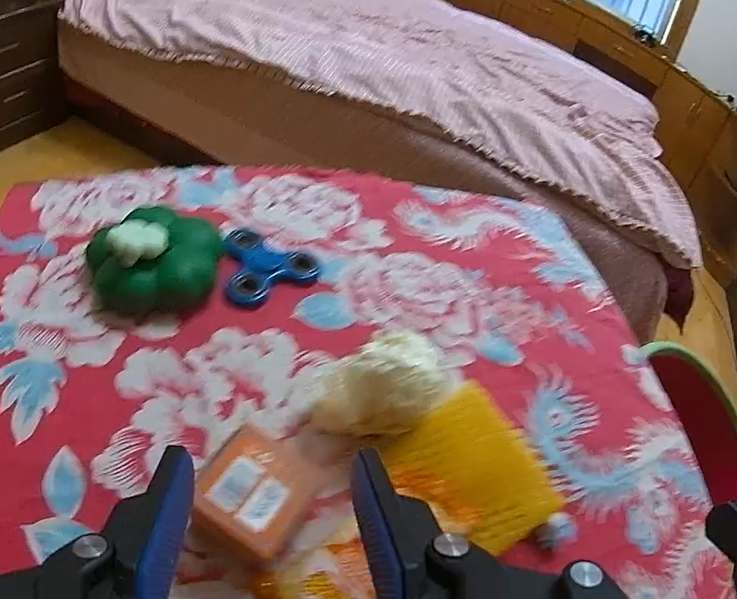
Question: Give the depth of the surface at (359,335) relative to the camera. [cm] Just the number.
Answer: 30

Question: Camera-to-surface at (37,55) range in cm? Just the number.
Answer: 111

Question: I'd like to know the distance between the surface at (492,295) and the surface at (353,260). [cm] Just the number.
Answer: 12

